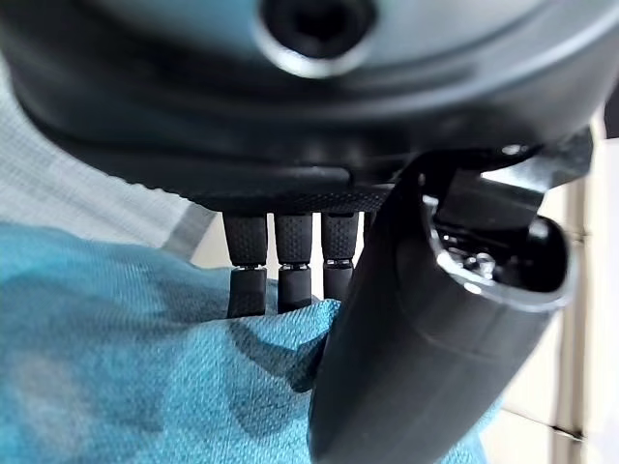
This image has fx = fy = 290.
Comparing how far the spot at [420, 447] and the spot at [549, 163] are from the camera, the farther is the spot at [420, 447].
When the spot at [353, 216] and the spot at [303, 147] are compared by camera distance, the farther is the spot at [353, 216].
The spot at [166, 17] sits 4.6 centimetres from the camera.
